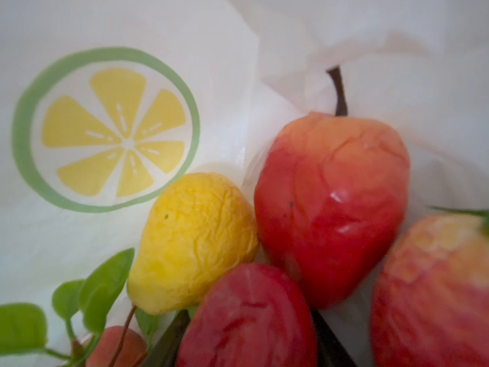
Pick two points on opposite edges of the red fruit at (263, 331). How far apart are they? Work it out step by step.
Physical size ≈ 3.9 cm
Edges: (186, 331), (314, 331)
Size in the image = 314 − 186 = 128 px
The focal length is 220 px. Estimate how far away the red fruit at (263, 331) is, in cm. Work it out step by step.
Depth = focal length × physical size ÷ size in the image = 220 × 3.9 ÷ 128 = 6.7 cm
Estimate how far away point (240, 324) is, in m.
0.064
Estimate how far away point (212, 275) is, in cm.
8.7
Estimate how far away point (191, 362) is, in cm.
6.4
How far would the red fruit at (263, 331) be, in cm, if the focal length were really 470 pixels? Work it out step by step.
Depth = focal length × physical size ÷ size in the image = 470 × 3.9 ÷ 128 = 14.3 cm
